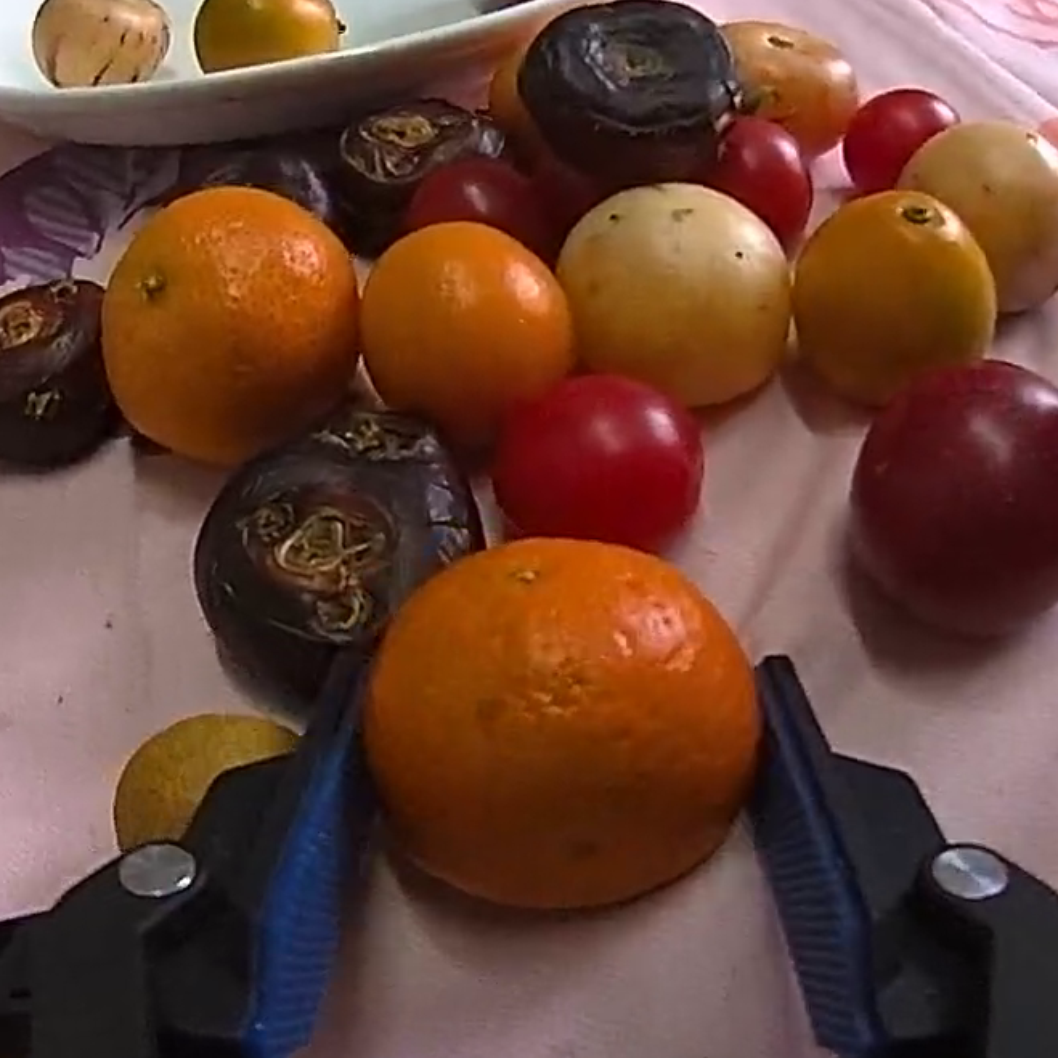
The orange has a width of 4.3 centimeters.
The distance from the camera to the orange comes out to 9.4 centimeters.
